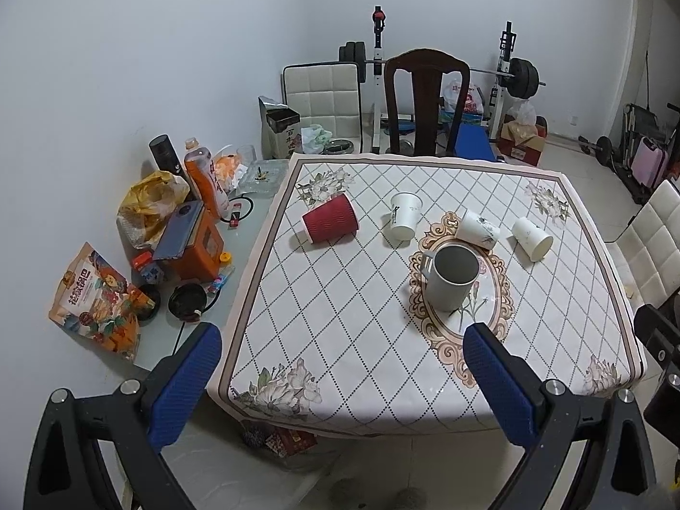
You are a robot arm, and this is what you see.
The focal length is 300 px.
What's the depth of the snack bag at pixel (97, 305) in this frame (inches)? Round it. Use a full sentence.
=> In this image, the depth of the snack bag at pixel (97, 305) is roughly 16 in.
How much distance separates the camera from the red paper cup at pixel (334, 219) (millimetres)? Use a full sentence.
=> The range from the camera to the red paper cup at pixel (334, 219) is 597 mm.
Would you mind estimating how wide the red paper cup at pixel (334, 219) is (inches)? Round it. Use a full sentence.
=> The physical width of the red paper cup at pixel (334, 219) comes out to 4 in.
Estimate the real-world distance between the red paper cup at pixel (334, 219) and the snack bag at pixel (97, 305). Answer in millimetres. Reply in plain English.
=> Straight-line distance, the red paper cup at pixel (334, 219) to the snack bag at pixel (97, 305): 508 mm.
